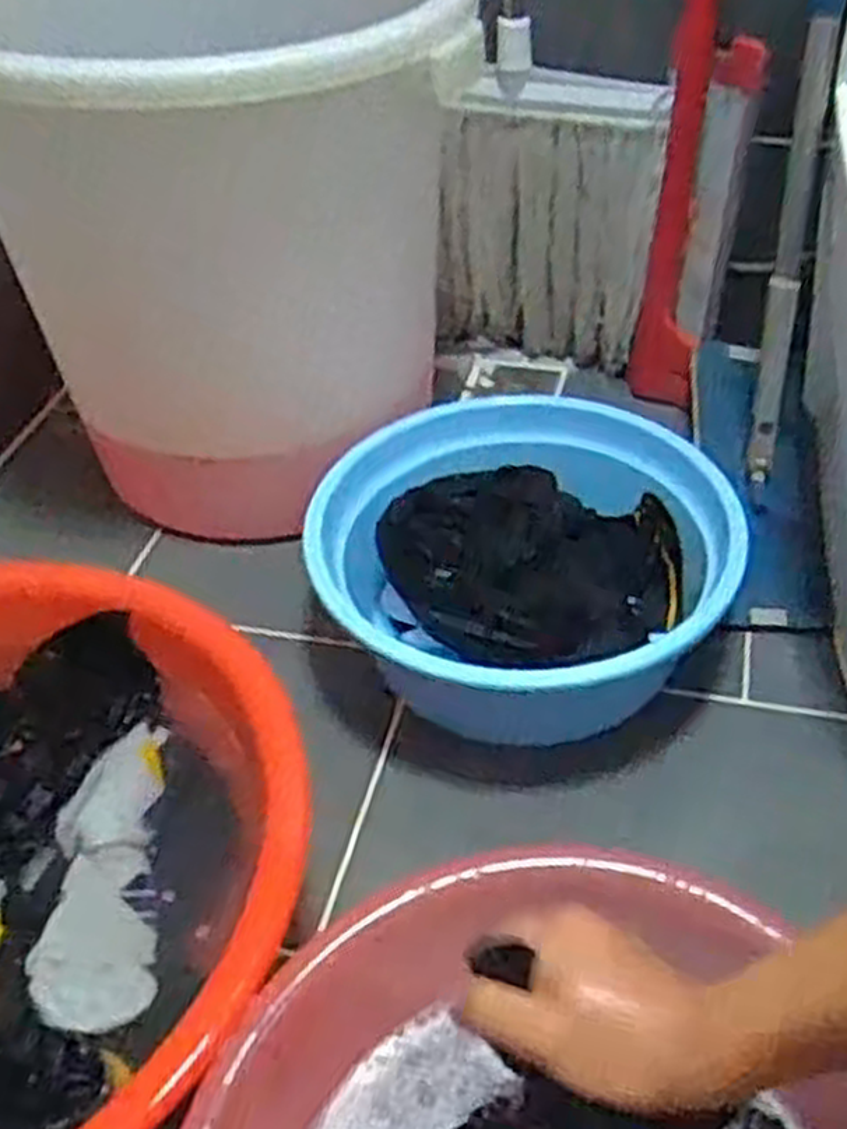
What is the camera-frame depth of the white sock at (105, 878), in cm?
72.2
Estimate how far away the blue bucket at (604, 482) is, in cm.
96.4
